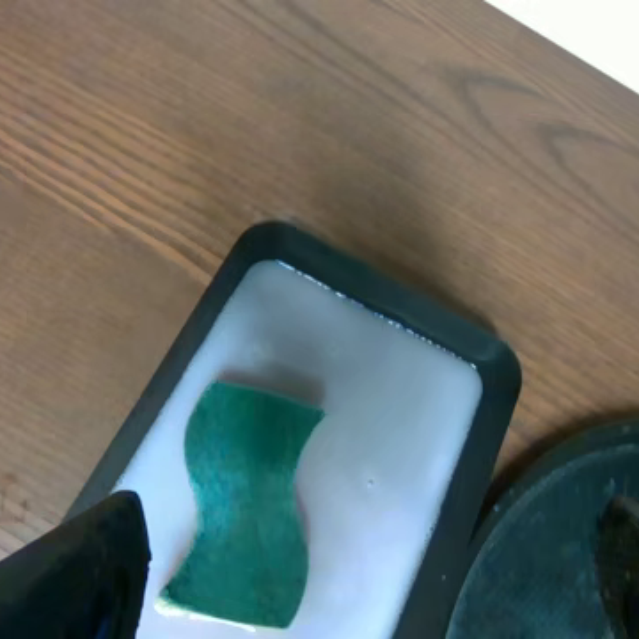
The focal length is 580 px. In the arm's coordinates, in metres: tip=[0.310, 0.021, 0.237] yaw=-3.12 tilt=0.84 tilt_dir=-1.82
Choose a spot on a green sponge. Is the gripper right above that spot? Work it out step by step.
Green sponge: pixel (238, 579)
Going straight down, the gripper lands at: (245, 526)
Offset right in the picture ~ -0.002 m
Offset up in the picture ~ -0.025 m
Picture right, in the arm's axes = (cos(yaw), sin(yaw)) = (cos(-3.12), sin(-3.12)) = (-1.000, -0.022)
Picture up, in the arm's axes = (-sin(yaw), cos(yaw)) = (0.022, -1.000)
Move = offset right * picture right + offset up * picture up = -0.002 * (-1.000, -0.022) + (-0.025) * (0.022, -1.000) = (0.001, 0.025) m
New position = tip + move = (0.310, 0.021) + (0.001, 0.025) = (0.311, 0.046) m
Length of the move = sqrt(0.001**2 + 0.025**2) = 0.025 m
Lined up (within 0.02 m)? 0.025 >= 0.02, so no
